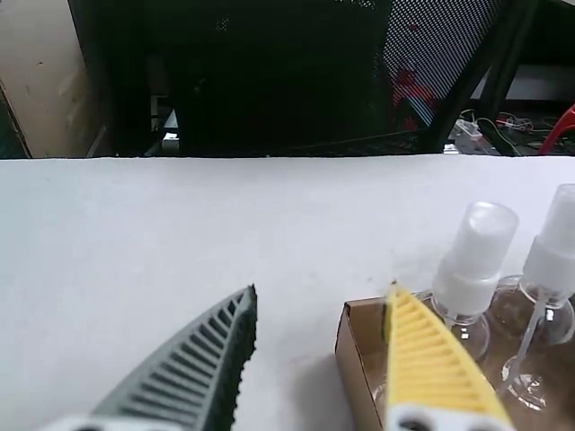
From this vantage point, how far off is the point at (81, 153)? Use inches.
47.6 in
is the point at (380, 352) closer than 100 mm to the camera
nope
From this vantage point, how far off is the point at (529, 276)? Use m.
0.186 m
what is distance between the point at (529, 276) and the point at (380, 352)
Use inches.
4.4 in
